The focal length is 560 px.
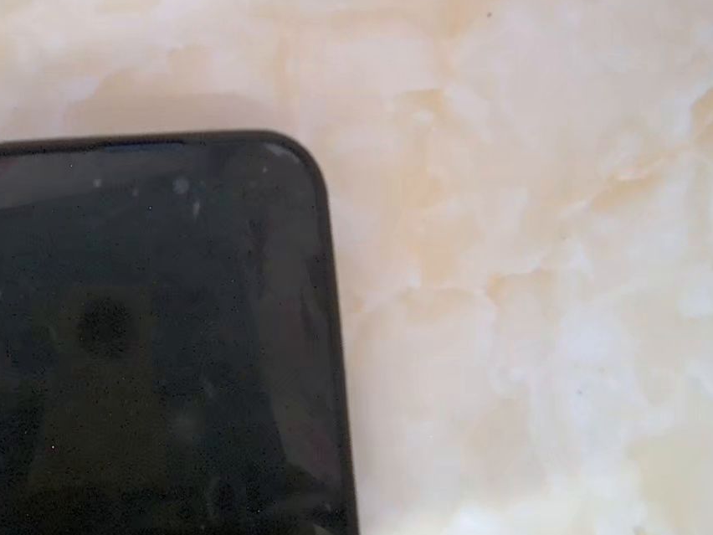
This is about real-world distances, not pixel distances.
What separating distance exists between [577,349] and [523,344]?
14 mm

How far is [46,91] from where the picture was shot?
106 mm

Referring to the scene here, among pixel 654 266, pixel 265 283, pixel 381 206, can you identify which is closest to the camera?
pixel 265 283

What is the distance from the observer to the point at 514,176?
151 mm

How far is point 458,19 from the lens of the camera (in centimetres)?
15.0

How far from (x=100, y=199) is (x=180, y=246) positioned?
0.017 metres

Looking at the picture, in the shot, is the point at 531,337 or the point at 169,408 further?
the point at 531,337

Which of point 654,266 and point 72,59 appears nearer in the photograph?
point 72,59

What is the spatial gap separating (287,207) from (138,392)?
1.77 inches

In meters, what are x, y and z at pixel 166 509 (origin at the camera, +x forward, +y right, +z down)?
(0.099, -0.036, 0.043)

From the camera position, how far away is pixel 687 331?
0.168 meters

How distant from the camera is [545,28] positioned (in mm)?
160

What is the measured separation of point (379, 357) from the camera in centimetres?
13.2

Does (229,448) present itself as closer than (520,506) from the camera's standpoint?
Yes

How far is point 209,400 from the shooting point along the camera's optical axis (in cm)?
10.4

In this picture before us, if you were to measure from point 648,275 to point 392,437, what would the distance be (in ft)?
0.253

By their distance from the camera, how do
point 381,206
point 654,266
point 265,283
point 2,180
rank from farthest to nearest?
1. point 654,266
2. point 381,206
3. point 265,283
4. point 2,180

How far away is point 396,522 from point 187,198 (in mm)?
81

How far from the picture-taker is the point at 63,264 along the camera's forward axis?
0.094m

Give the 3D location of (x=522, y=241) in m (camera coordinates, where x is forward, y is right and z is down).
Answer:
(0.150, 0.036, -0.005)

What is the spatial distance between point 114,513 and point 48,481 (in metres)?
0.013

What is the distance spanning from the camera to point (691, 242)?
0.171 m

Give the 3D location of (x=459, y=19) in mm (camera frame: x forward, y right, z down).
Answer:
(150, 22, -54)
